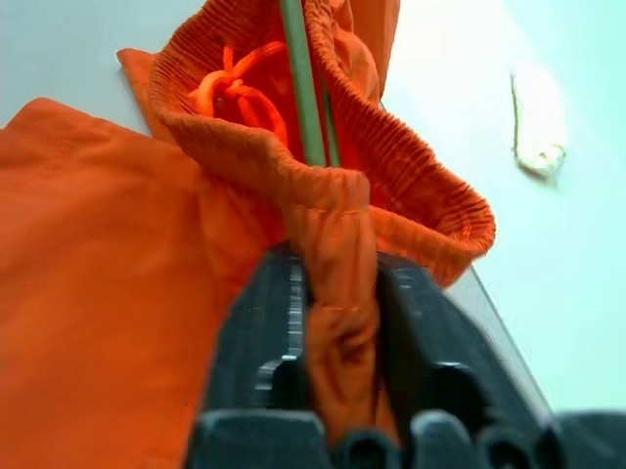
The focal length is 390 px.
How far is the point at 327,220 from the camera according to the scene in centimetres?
7.3

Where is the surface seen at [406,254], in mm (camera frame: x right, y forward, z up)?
(25, 96, -5)

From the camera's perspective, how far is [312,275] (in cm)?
7.3

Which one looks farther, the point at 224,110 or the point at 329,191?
the point at 224,110

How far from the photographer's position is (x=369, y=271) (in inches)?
2.89

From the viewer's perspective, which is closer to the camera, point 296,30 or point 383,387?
point 383,387

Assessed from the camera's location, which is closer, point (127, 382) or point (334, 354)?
point (334, 354)

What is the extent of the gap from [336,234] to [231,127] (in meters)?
0.035

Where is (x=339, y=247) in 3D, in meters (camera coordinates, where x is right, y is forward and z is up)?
(0.006, 0.072, -0.003)

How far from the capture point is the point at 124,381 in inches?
6.83

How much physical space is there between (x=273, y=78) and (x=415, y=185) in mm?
61

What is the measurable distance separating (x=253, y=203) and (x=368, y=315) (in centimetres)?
5.6

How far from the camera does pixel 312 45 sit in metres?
0.107

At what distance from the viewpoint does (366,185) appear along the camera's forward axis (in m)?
0.077

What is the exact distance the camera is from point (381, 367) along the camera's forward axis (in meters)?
0.072

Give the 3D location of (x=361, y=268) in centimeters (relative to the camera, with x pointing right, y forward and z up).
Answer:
(1.0, 7.3, -0.6)

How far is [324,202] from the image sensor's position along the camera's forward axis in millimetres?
73

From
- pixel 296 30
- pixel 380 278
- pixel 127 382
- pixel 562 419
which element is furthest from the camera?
pixel 127 382

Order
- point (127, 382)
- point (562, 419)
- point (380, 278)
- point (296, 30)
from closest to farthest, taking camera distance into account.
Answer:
point (562, 419)
point (380, 278)
point (296, 30)
point (127, 382)

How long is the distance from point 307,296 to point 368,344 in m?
0.014

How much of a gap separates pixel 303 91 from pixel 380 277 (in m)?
0.057

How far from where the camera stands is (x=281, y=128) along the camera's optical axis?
12.4 centimetres
